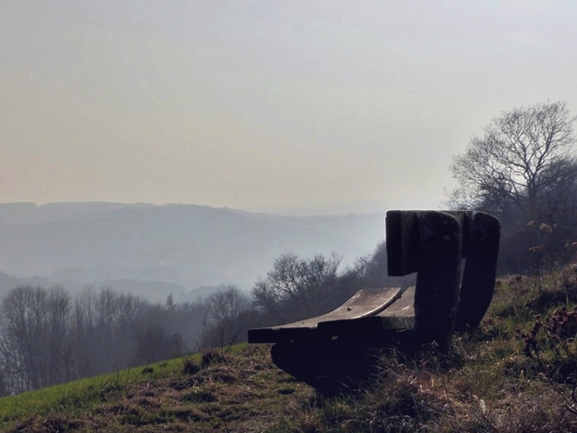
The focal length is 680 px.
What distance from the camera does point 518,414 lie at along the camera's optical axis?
343 cm

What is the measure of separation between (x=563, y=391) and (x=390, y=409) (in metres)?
0.98

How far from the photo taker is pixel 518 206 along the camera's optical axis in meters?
21.0

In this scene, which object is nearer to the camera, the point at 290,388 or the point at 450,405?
the point at 450,405

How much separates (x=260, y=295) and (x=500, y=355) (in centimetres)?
2060

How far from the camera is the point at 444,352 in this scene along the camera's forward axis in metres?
5.45

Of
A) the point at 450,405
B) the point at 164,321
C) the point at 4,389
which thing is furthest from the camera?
the point at 164,321

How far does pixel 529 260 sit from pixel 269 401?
7.84m

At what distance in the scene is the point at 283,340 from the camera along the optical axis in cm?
541

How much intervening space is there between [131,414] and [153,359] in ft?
111

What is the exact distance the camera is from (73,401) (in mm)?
7104

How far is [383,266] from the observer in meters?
22.1

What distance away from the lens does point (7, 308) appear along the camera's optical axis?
7014 cm

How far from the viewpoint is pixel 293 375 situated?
567 cm

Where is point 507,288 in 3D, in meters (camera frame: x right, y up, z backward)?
(3.09, -1.02, -9.70)

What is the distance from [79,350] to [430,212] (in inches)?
2769

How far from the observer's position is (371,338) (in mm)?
5454

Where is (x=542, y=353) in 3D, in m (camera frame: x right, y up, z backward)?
(1.93, -1.04, -5.23)

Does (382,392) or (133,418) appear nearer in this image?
(382,392)

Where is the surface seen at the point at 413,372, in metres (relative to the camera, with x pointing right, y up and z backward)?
(0.83, -1.04, -4.55)

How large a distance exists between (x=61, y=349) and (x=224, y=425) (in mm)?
67060

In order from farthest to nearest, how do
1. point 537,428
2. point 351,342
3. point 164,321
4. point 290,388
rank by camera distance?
1. point 164,321
2. point 290,388
3. point 351,342
4. point 537,428

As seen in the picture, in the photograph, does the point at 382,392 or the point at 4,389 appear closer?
the point at 382,392
